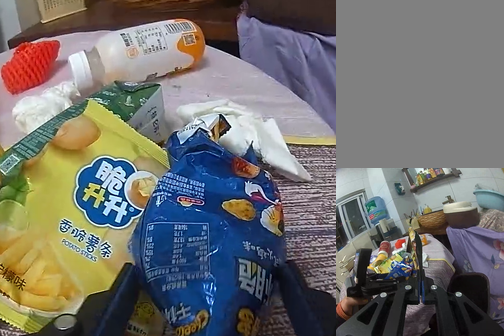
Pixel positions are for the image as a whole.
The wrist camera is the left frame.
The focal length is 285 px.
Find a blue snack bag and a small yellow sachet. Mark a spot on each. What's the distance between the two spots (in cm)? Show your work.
Blue snack bag: pixel (209, 235), depth ≈ 10.4 cm
Small yellow sachet: pixel (135, 332), depth ≈ 11.4 cm
Offset across the image ≈ 5.8 cm
Depth offset = 11.4 - 10.4 = 1.0 cm
Straight-line distance = √(offset across the image² + depth offset²) = √(5.8² + 1.0²) = 5.9 cm
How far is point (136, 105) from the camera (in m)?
0.17
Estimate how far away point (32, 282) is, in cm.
10.0
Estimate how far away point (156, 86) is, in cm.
18.1
